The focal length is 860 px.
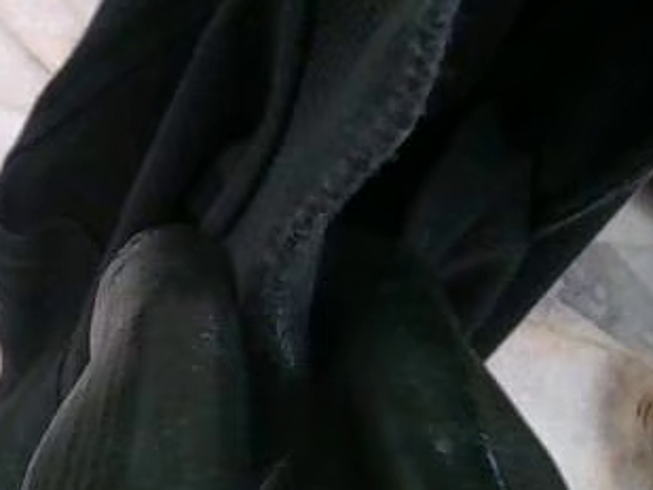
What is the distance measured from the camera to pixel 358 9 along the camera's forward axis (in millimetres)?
72

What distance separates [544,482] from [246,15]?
59mm

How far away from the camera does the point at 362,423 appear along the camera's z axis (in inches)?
2.59

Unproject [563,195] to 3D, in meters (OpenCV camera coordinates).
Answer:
(0.033, -0.007, 0.127)

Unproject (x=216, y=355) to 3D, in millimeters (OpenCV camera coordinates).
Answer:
(-9, 9, 66)

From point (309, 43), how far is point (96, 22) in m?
0.060

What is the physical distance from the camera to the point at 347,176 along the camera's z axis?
2.79 inches

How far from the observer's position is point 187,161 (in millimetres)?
110

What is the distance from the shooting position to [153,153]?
11.7 cm

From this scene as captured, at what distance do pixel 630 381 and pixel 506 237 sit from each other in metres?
1.005

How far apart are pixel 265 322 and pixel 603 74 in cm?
6.7

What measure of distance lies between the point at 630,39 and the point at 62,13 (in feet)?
3.175

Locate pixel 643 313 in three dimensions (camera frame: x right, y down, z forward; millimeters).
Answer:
(387, 84, 1131)

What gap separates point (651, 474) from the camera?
1.007 m

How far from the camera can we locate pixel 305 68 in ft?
0.259

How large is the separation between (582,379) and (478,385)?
101.7cm

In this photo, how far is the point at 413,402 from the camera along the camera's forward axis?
0.214ft

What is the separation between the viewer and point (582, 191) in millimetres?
126
